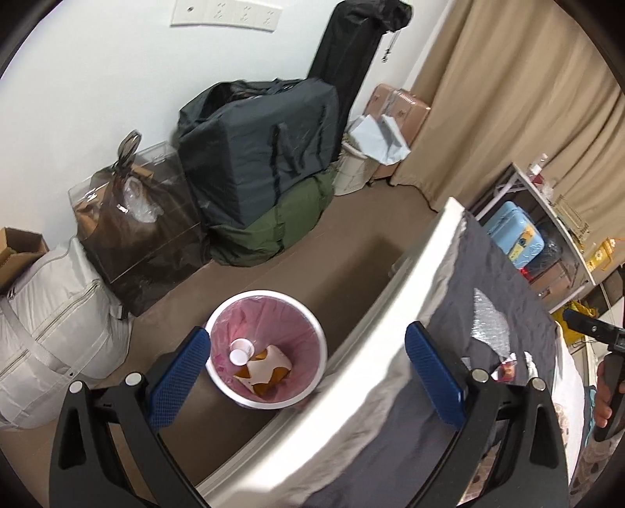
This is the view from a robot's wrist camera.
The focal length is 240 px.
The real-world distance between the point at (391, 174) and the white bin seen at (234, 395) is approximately 1.62m.
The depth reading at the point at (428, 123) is 1.23m.
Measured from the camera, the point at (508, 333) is 0.41m away.
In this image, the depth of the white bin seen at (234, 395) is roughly 0.38m.
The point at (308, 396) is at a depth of 0.43m.
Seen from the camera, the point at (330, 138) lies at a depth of 0.77m.
